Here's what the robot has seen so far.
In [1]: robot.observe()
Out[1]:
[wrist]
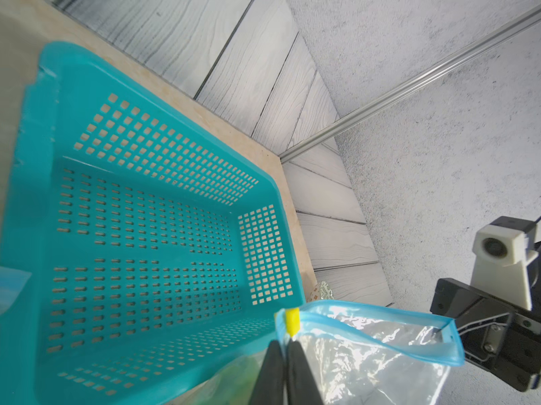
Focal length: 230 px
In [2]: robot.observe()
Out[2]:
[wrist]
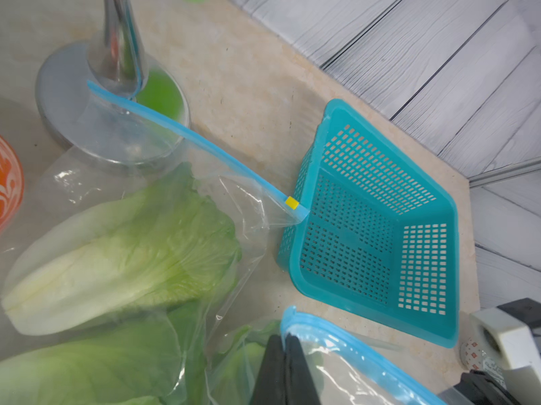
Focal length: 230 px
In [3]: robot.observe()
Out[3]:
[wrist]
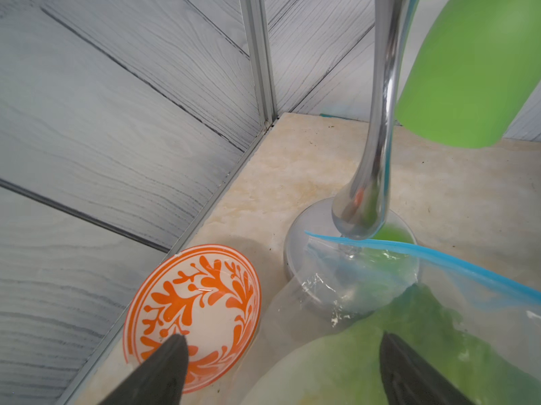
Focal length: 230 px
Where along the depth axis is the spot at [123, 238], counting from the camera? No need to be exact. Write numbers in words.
Two hundred seventy-nine millimetres.
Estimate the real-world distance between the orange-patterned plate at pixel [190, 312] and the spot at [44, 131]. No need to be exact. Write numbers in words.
Two hundred millimetres.
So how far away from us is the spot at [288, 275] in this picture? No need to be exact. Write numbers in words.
Two hundred thirty-five millimetres.
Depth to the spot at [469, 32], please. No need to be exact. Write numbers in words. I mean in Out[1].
Six hundred five millimetres.
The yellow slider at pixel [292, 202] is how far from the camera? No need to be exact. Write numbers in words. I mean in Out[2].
Two hundred forty-seven millimetres.
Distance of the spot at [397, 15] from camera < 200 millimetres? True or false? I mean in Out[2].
False.
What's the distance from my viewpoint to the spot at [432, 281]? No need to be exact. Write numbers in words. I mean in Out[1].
Six hundred forty-six millimetres.
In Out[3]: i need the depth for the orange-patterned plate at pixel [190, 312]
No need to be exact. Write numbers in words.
Two hundred nineteen millimetres.
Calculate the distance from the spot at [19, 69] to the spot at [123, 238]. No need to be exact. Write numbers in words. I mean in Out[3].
One hundred sixty-six millimetres.
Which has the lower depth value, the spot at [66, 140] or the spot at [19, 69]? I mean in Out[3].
The spot at [19, 69].
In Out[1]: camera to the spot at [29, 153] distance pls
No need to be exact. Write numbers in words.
One hundred thirty-five millimetres.
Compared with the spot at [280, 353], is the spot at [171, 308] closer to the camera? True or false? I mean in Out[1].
False.
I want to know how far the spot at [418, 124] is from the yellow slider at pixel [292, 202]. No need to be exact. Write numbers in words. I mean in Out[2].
Five hundred thirty millimetres.
